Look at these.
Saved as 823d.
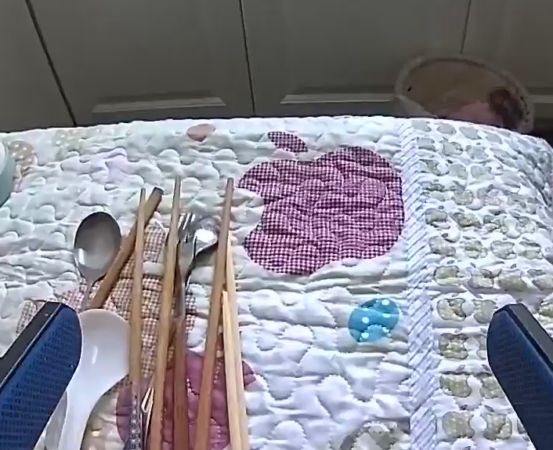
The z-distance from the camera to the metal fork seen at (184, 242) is 35.0 cm.
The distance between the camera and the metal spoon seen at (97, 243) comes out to 35.0 cm.
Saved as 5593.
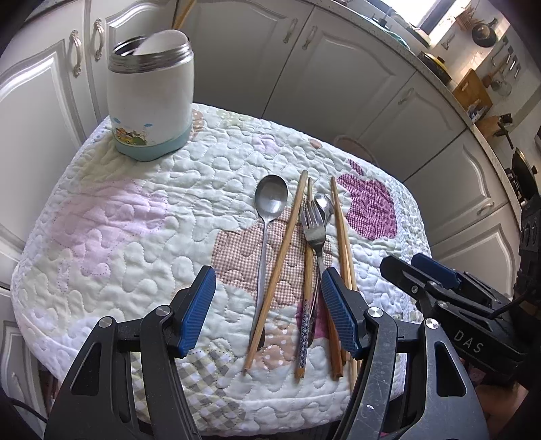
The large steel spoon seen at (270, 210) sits 23.0 cm from the camera.
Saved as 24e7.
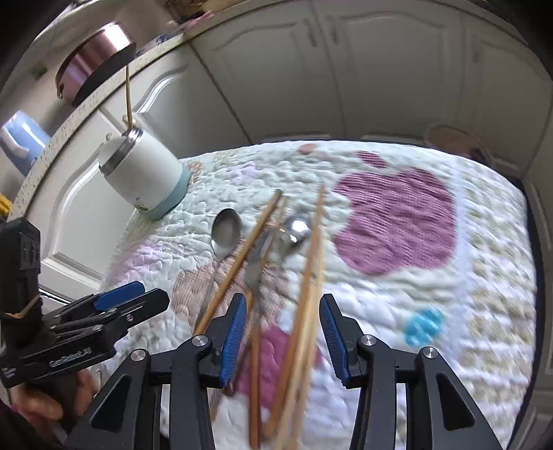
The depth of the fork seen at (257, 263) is 20.1 cm.
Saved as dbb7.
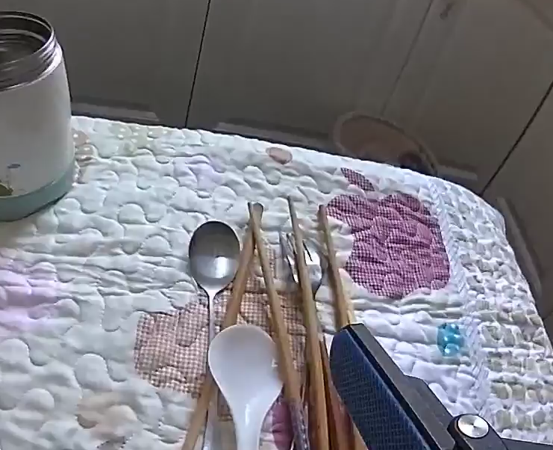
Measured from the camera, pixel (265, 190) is 39.7 cm away.
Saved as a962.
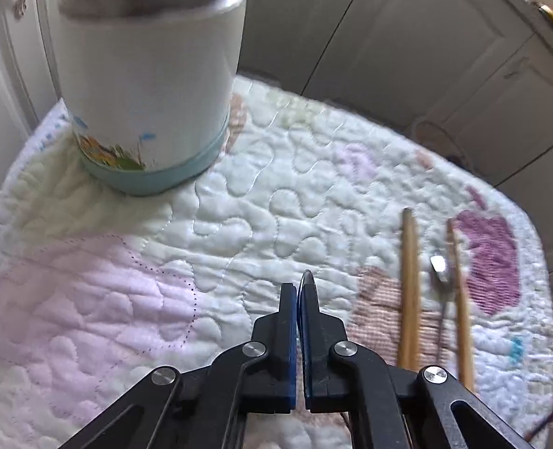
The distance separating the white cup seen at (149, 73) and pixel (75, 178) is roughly 10.4 cm.
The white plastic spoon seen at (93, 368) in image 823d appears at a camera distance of 29.2 cm.
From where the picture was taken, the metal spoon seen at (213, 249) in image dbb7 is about 32.9 cm away.
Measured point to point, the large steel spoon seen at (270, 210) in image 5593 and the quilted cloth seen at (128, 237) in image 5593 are 15.2 cm apart.
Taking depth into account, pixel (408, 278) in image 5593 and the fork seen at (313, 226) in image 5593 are 12.9 cm apart.
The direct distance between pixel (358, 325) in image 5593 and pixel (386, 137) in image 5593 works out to 104.8 cm.
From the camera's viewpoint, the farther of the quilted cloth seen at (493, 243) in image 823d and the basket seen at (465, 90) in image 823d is the basket.
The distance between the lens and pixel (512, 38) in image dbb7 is 95.2 cm.
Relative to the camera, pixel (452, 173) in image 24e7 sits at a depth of 16.4 cm.
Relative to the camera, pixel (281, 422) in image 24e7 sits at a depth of 12.9 cm.
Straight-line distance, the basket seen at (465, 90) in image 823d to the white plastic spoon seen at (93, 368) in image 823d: 88.9 cm.
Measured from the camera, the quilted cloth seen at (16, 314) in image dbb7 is 25.4 cm away.
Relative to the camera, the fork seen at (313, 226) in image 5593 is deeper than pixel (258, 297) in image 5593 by 4.6 cm.
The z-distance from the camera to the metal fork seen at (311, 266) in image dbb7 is 35.1 cm.
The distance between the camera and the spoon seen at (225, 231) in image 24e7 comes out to 22.1 cm.
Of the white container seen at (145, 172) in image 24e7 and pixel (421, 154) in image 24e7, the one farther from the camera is the white container seen at (145, 172) in image 24e7.
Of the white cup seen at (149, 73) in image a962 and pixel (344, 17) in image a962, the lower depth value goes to the white cup seen at (149, 73) in image a962.
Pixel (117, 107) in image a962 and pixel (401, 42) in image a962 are 75.9 cm apart.
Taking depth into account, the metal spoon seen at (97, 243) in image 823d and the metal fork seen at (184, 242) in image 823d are 6.8 cm apart.
